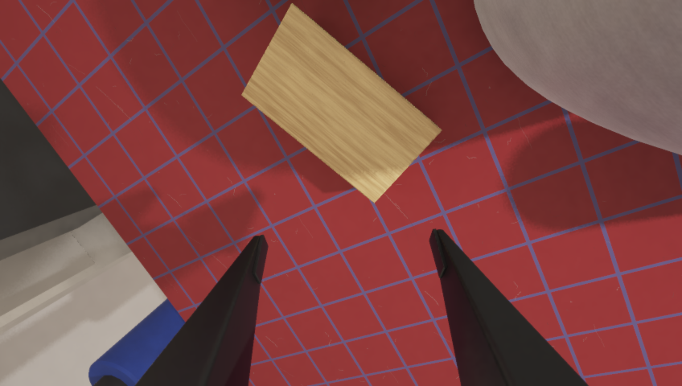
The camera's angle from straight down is 23°.
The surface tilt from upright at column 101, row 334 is 0°.
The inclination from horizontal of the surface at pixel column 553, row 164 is 0°.
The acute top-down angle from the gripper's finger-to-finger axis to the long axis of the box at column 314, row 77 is 40°.
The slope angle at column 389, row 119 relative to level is 0°.
